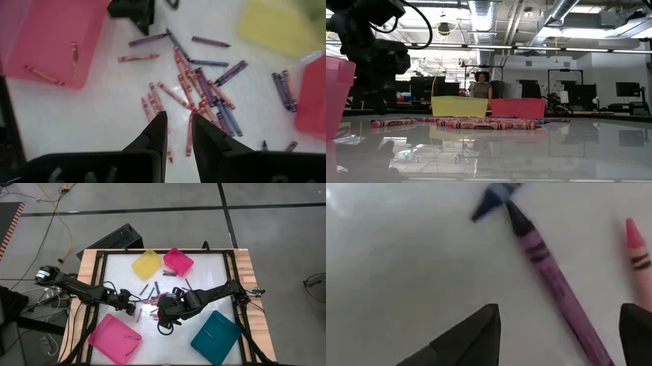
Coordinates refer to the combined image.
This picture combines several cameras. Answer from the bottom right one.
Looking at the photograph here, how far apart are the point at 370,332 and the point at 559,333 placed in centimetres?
6.9

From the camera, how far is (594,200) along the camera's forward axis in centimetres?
13.1

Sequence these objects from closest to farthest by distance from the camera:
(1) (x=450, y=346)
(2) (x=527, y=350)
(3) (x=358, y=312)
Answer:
1. (1) (x=450, y=346)
2. (3) (x=358, y=312)
3. (2) (x=527, y=350)

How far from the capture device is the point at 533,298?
124 mm

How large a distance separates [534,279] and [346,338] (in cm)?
6.7

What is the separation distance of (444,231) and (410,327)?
1.33 inches

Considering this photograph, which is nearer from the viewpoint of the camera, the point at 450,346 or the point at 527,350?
the point at 450,346

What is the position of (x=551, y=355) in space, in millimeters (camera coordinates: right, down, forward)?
(25, 32, 127)

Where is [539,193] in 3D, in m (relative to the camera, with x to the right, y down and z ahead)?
(0.020, -0.032, 0.123)

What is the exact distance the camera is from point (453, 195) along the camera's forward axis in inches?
4.43

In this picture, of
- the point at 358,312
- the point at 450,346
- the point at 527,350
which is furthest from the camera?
the point at 527,350

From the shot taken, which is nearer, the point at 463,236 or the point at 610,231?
the point at 463,236

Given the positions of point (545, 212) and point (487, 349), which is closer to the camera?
point (487, 349)

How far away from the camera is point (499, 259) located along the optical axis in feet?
0.392

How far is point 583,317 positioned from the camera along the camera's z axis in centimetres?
12.9

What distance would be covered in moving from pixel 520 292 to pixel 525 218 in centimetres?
2.8

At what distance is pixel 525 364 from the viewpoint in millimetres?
123

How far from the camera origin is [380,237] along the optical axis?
105mm

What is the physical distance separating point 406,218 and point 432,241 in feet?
0.036

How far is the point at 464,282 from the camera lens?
4.51 inches

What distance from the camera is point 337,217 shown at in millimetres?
101

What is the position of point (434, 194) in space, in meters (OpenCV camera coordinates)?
(-0.018, -0.027, 0.110)

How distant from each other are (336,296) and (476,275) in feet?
0.144
